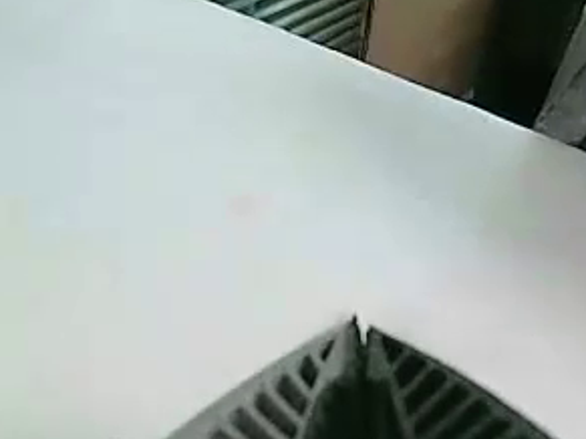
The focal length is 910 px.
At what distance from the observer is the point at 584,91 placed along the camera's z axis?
46.3 cm

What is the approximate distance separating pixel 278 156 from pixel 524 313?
0.139 metres

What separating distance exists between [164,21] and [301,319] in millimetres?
261

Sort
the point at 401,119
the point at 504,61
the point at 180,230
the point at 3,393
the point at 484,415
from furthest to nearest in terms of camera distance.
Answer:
1. the point at 504,61
2. the point at 401,119
3. the point at 180,230
4. the point at 3,393
5. the point at 484,415

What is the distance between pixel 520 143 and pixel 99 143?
0.694ft

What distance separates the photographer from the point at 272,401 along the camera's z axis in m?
0.114

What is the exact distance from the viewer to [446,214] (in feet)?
1.334

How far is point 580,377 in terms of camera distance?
32.8cm

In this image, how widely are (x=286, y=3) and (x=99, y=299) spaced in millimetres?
757

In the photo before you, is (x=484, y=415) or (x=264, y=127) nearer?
(x=484, y=415)

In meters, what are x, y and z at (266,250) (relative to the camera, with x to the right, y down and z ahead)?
(-0.010, 0.012, 0.367)

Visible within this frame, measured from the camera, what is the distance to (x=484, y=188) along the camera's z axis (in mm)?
429

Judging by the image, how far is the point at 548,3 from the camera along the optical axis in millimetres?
1486

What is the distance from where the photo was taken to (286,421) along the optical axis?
0.365 feet

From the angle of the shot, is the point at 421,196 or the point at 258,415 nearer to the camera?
the point at 258,415

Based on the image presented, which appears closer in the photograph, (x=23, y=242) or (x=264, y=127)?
(x=23, y=242)

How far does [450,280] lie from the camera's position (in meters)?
0.367

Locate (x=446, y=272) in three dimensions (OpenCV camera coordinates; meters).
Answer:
(0.062, 0.022, 0.370)

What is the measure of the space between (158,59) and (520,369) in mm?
265

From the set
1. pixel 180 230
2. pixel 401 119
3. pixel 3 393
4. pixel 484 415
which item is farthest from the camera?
pixel 401 119

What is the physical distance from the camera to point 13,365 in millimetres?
303

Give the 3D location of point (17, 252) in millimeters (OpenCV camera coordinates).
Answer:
(-99, 11, 348)

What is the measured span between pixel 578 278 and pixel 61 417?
0.700ft
